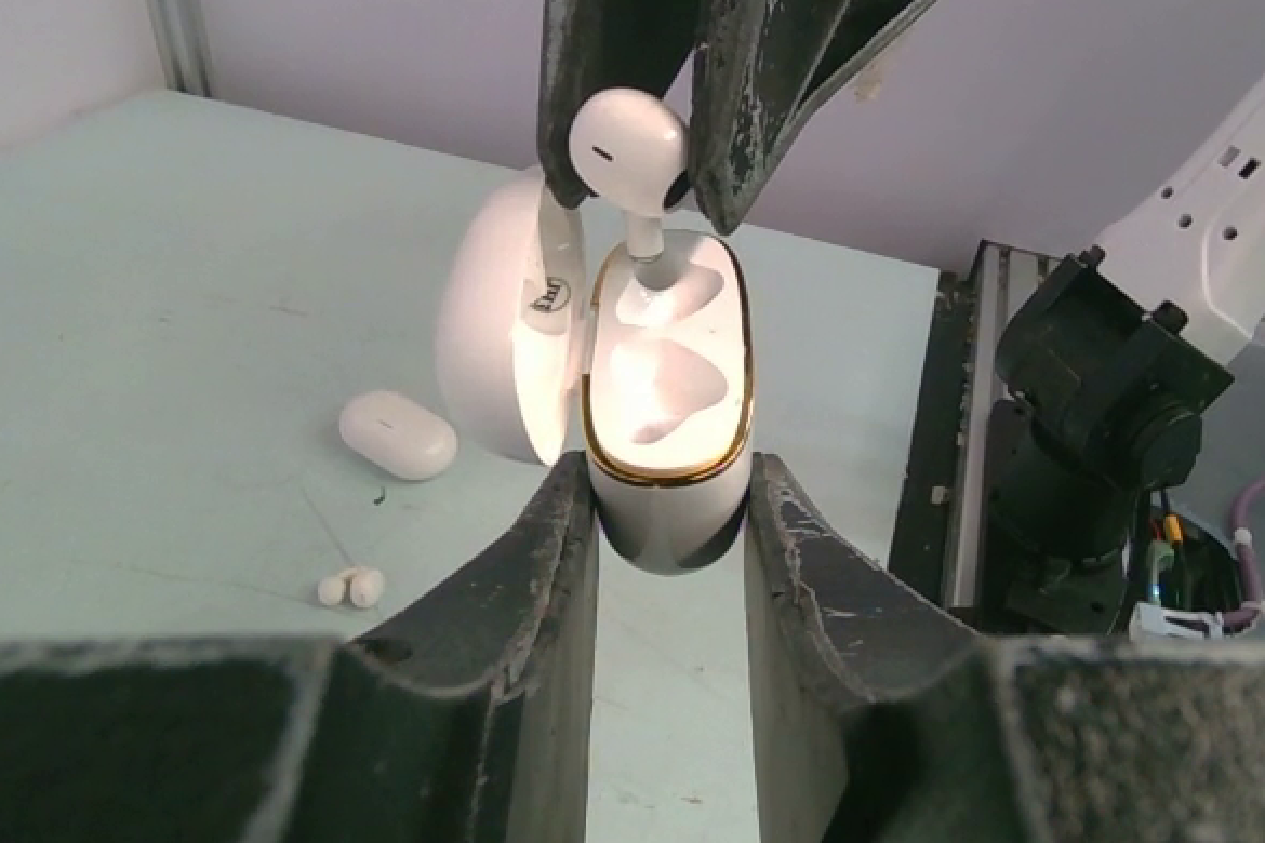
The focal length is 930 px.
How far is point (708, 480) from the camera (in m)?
0.115
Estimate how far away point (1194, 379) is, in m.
0.381
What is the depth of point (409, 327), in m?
0.582
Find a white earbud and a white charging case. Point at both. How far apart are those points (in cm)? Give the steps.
White earbud: at (630, 148), depth ~ 11.8 cm
White charging case: at (634, 346), depth ~ 12.9 cm
Difference across the image ~ 2.5 cm
Depth difference = 12.9 - 11.8 = 1.1 cm
Total distance = sqrt(difference across the image**2 + depth difference**2) = sqrt(2.5**2 + 1.1**2) = 2.7 cm
